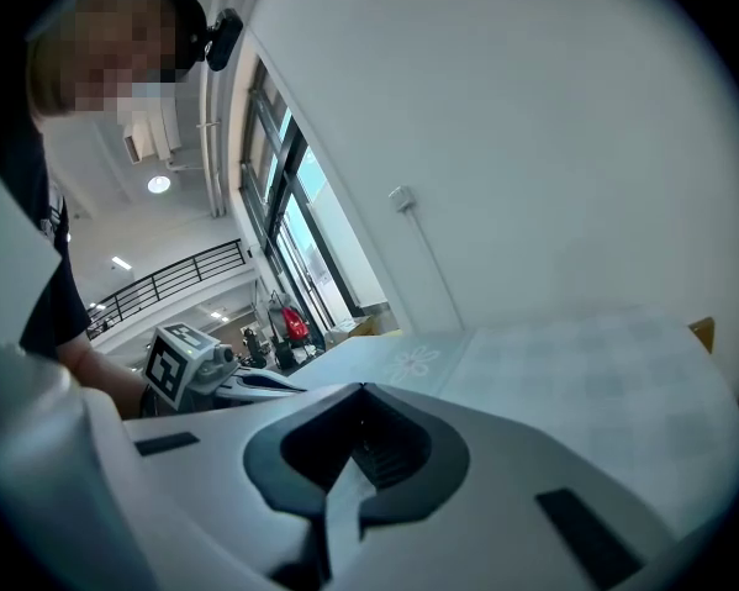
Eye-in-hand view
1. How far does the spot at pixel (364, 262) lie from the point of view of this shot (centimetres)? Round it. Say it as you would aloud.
one hundred sixty-three centimetres
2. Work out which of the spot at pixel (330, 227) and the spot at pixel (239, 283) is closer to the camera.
the spot at pixel (330, 227)
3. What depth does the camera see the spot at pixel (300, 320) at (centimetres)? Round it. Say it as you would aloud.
three hundred seven centimetres
